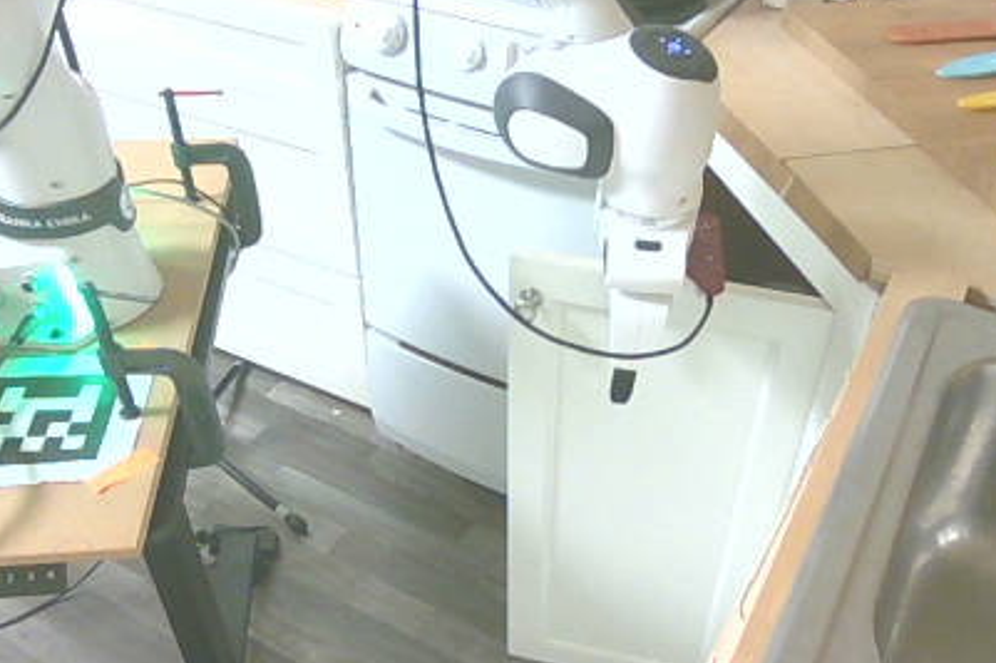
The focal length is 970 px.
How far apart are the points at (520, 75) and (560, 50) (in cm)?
3.9
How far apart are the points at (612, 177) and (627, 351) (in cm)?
14.4
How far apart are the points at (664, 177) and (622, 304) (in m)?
0.107
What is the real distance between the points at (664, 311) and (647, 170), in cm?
11.5
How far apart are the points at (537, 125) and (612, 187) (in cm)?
8.1
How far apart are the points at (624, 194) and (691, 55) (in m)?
0.122
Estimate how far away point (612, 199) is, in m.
0.793
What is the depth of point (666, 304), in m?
0.788
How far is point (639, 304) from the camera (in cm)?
78.8
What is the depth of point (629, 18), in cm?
83.3
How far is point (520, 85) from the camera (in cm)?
75.1
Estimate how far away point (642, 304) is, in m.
0.788
